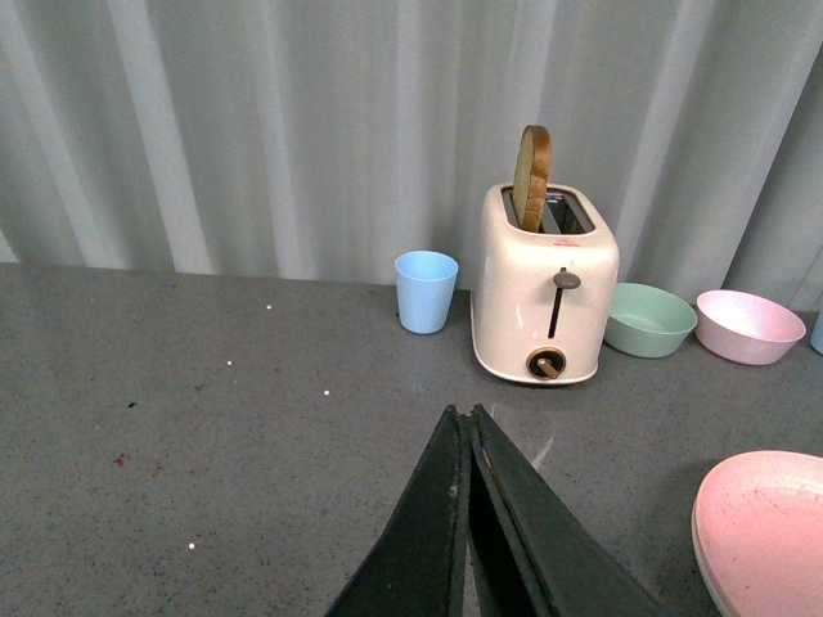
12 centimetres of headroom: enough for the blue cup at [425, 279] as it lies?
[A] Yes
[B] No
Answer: A
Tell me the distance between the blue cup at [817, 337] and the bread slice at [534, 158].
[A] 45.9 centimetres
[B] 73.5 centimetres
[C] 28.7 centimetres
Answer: A
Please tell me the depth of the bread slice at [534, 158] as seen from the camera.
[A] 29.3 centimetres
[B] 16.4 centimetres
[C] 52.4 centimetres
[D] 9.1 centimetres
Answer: C
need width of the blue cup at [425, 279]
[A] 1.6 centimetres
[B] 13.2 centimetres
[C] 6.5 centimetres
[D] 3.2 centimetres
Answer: C
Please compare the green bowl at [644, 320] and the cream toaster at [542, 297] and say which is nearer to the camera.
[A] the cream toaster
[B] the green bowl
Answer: A
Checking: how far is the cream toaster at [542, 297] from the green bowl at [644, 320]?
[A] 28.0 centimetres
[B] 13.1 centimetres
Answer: A
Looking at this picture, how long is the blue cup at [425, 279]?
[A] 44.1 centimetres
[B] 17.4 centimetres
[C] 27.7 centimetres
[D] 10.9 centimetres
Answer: D
